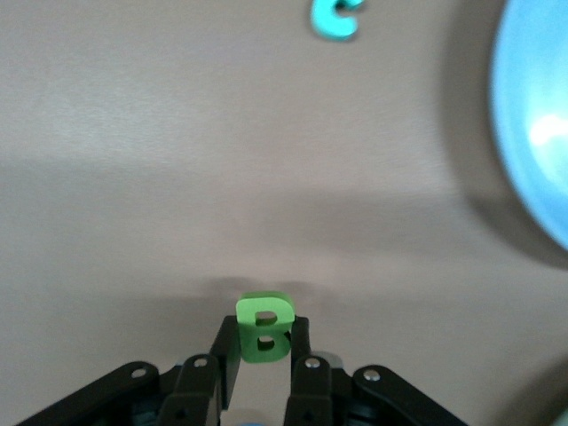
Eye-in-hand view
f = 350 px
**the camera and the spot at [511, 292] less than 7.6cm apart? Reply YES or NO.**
NO

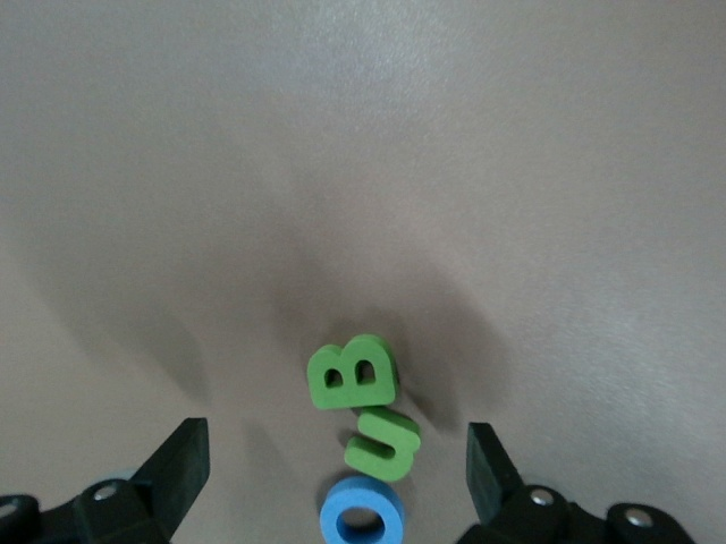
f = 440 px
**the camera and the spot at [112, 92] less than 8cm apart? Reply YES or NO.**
NO

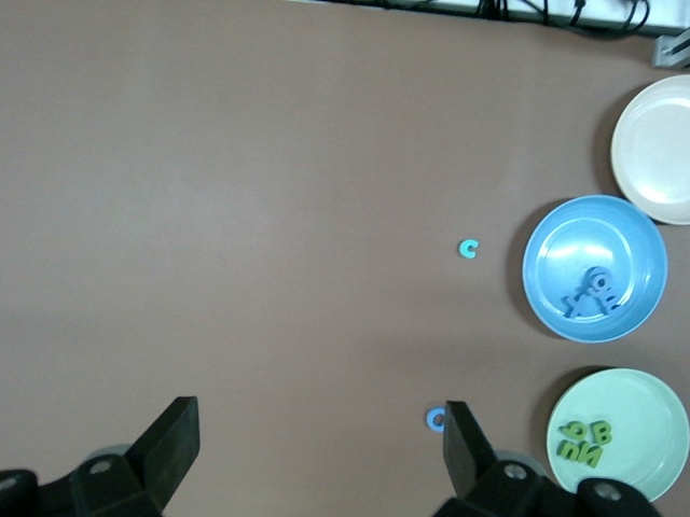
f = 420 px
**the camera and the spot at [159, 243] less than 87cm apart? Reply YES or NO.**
YES

